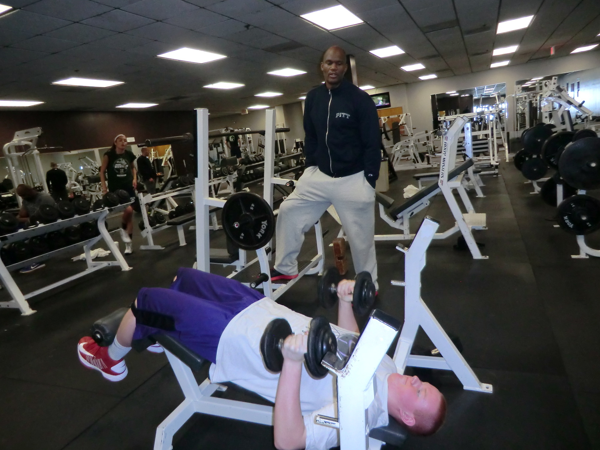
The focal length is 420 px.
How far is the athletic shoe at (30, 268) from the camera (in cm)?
611.2
